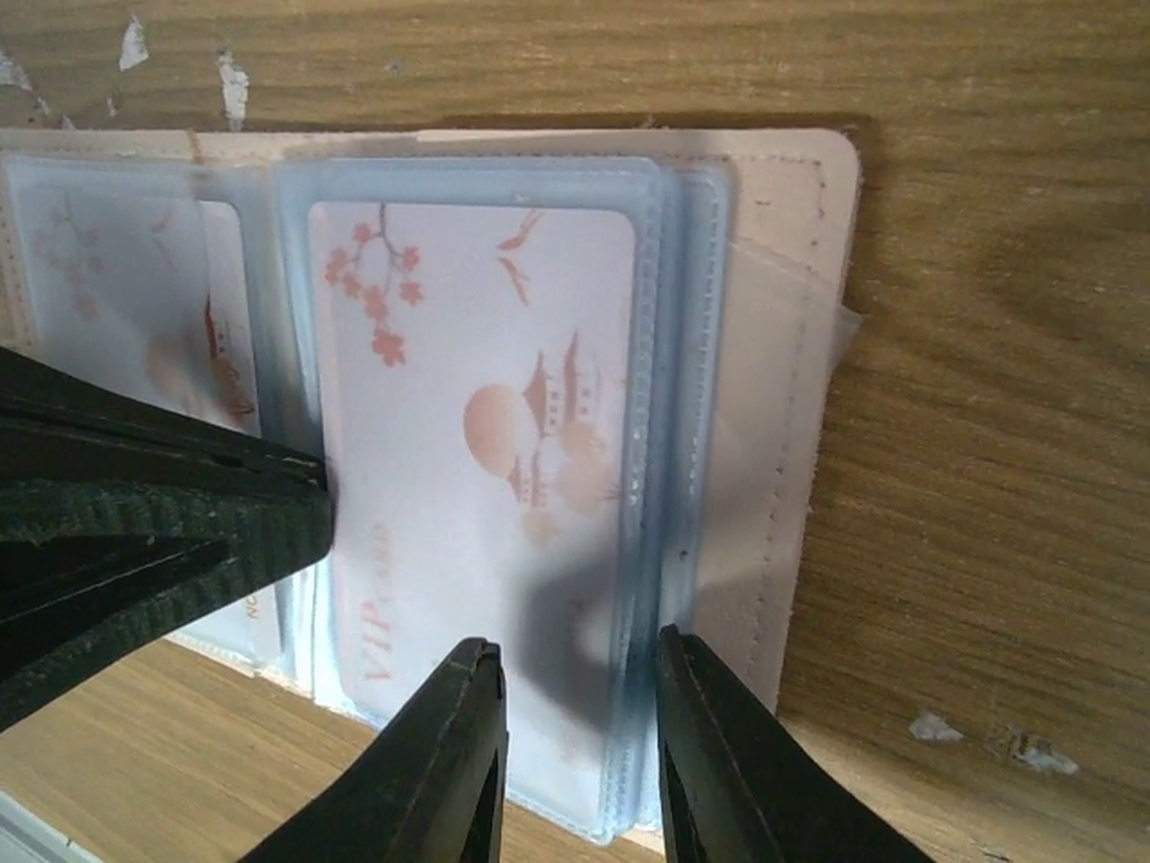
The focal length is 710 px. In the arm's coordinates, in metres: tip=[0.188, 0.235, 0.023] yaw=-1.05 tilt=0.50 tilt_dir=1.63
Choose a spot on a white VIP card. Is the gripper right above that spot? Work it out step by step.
White VIP card: pixel (473, 324)
Going straight down, the gripper lands at: (590, 664)
Offset right in the picture ≈ -0.017 m
Offset up in the picture ≈ 0.047 m
Picture right, in the arm's axes = (cos(yaw), sin(yaw)) = (cos(-1.05), sin(-1.05)) = (0.498, -0.867)
Picture up, in the arm's axes = (-sin(yaw), cos(yaw)) = (0.867, 0.498)
Move = offset right * picture right + offset up * picture up = -0.017 * (0.498, -0.867) + 0.047 * (0.867, 0.498) = (0.032, 0.038) m
New position = tip + move = (0.188, 0.235) + (0.032, 0.038) = (0.220, 0.273) m
Length of the move = sqrt(0.032^2 + 0.038^2) = 0.050 m
Lined up (within 0.02 m)? 0.050 >= 0.02, so no
